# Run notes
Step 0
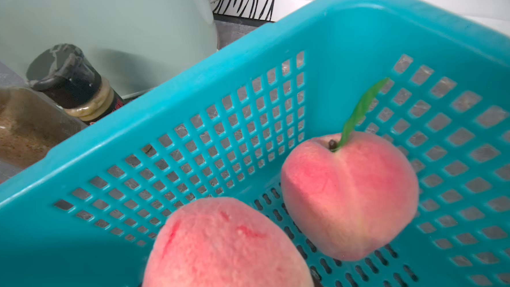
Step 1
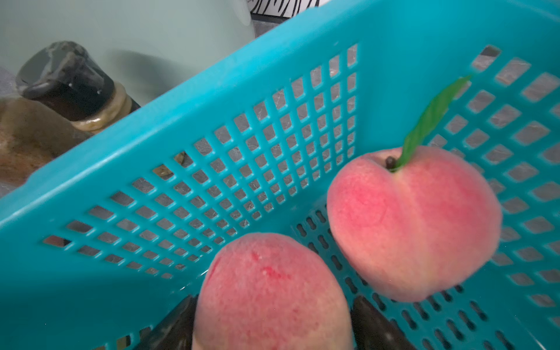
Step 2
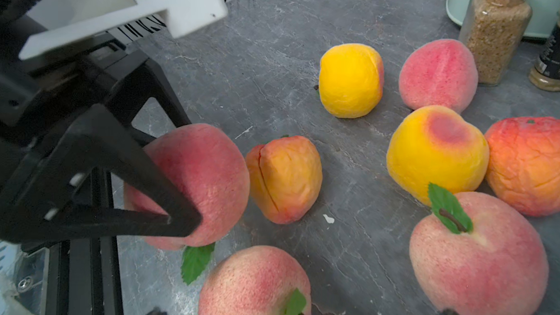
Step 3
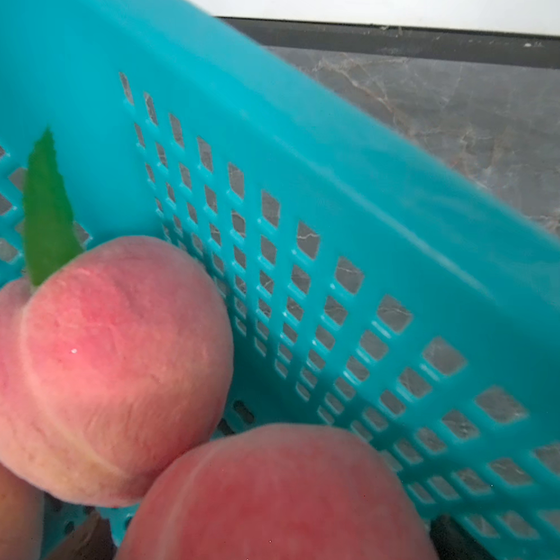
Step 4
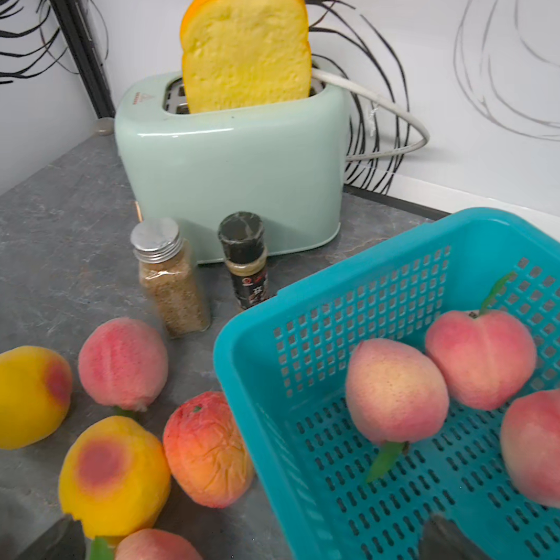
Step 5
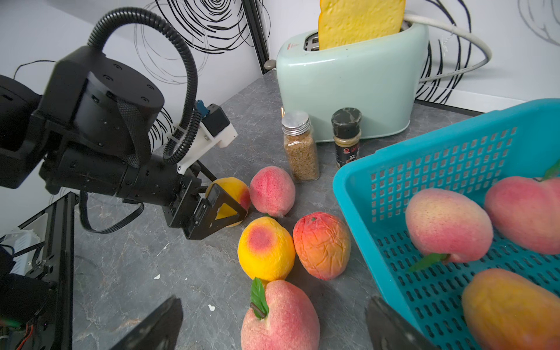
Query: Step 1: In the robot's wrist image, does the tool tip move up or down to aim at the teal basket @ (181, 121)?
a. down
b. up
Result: b. up
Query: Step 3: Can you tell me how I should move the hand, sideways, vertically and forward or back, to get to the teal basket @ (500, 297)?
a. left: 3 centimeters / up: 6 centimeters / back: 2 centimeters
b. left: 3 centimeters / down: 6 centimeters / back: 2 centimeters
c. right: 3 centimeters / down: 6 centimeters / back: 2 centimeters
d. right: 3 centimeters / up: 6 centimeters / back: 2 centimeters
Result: d. right: 3 centimeters / up: 6 centimeters / back: 2 centimeters
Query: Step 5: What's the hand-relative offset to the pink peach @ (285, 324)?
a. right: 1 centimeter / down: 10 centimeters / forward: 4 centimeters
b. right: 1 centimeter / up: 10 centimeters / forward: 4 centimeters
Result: a. right: 1 centimeter / down: 10 centimeters / forward: 4 centimeters
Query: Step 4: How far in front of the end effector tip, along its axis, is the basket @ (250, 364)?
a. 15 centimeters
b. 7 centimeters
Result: a. 15 centimeters
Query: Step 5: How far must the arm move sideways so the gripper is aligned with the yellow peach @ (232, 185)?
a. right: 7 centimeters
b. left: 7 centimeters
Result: b. left: 7 centimeters
